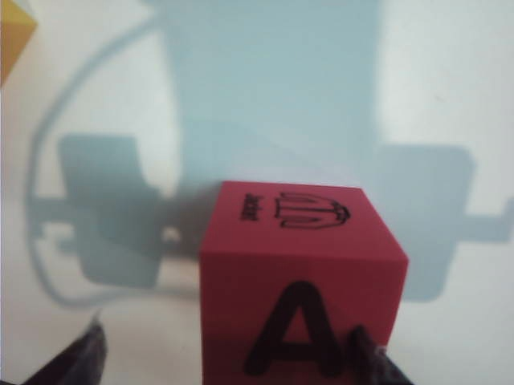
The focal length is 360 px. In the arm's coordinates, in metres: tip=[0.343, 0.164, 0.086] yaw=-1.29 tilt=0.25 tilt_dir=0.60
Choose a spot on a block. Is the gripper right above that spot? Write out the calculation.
Block: at (301, 281)
Spot straight below the gripper: (228, 330)
Offset right in the picture ≈ 0.019 m
Offset up in the picture ≈ 0.015 m
Picture right, in the arm's axes = (cos(yaw), sin(yaw)) = (cos(-1.29), sin(-1.29)) = (0.277, -0.961)
Picture up, in the arm's axes = (-sin(yaw), cos(yaw)) = (0.961, 0.277)
Move = offset right * picture right + offset up * picture up = 0.019 * (0.277, -0.961) + 0.015 * (0.961, 0.277) = (0.020, -0.014) m
Goal = tip + move = (0.343, 0.164) + (0.020, -0.014) = (0.363, 0.150) m
Length of the move = sqrt(0.020^2 + (-0.014)^2) = 0.024 m
Lined up (within 0.02 m)? 0.024 >= 0.02, so no
